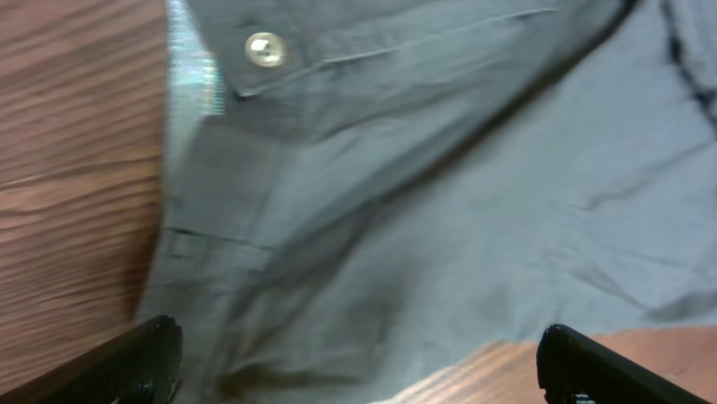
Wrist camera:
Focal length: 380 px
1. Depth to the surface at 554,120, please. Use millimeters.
~216 millimeters
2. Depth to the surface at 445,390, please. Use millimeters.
~256 millimeters
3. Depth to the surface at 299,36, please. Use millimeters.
~183 millimeters
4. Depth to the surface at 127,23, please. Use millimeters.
~165 millimeters
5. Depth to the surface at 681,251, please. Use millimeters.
~279 millimeters
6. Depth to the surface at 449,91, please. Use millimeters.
~198 millimeters
